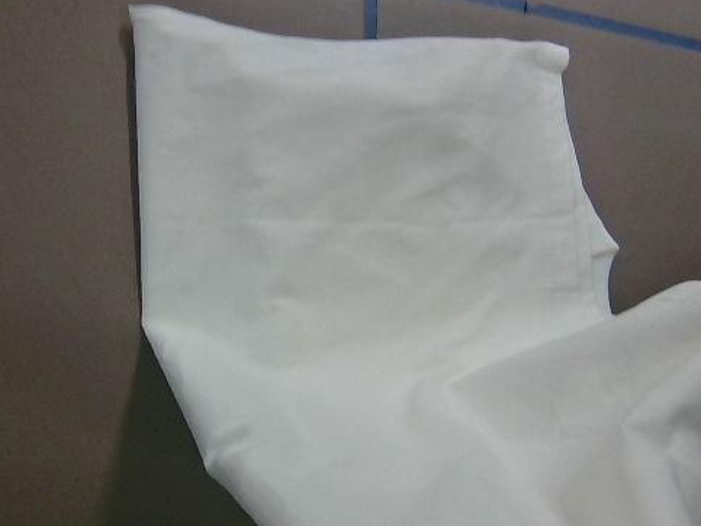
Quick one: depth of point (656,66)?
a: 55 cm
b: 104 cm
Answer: a
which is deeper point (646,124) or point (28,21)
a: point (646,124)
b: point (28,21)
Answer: a
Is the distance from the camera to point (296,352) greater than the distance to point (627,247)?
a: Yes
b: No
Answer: b
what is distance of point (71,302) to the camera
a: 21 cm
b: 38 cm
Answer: b
